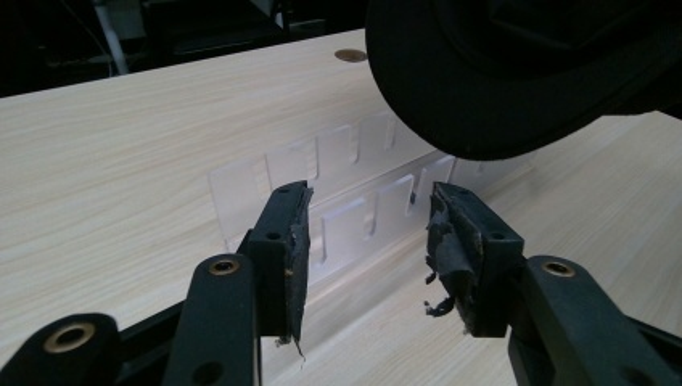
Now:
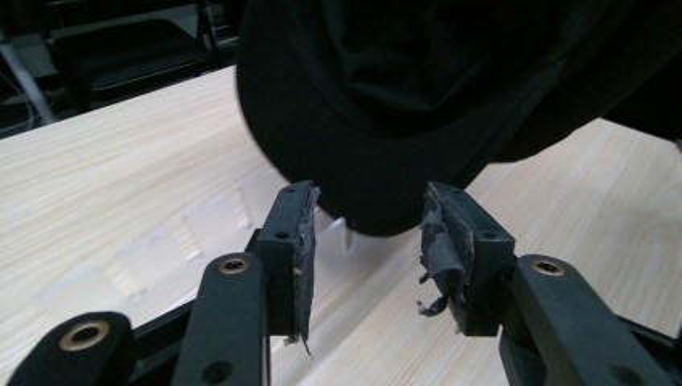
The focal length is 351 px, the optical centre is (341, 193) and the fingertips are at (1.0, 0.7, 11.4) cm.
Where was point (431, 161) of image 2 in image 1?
[546, 104]
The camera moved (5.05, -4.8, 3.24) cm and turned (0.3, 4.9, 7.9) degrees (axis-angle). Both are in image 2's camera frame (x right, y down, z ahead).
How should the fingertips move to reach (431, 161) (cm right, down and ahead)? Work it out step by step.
Match in image 1: (546, 104)
Lens distortion: small
Corrected for the turn = (546, 104) rotated by (-0.3, -4.9, -7.9) degrees = (494, 86)
Shift in y = 86 − 161 = -75 px
Pixels from centre = 86 − 193 = -107 px
Depth = (focal length × move down − pixels from centre × move ahead) / shift = (351 × (-4.8) − (-107) × 3.24) / (-75) = (-1684.8 − (-346.68)) / (-75) = -1338.12 / (-75) = 17.8 cm
Right of the camera = (x − centre x) × depth / focal length = (431 − 341) × 17.8 / 351 = 4.6 cm
Down from the camera = (y − centre y) × depth / focal length = (161 − 193) × 17.8 / 351 = -1.6 cm
Offset = (right, down, depth) − fingertips = (4.6, -1.6, 17.8) − (1.0, 0.7, 11.4) = (3.6, -2.3, 6.4) cm
Would closing now pinch that exact spot? no
